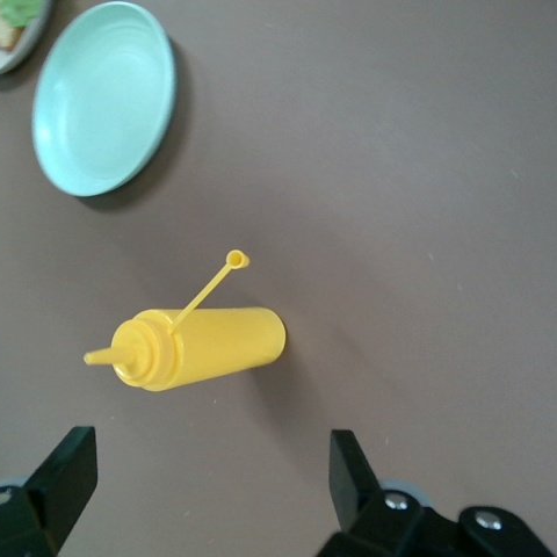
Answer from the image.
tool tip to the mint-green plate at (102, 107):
425mm
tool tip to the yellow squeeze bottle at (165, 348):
90mm
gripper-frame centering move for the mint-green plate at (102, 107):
left 140mm and up 208mm
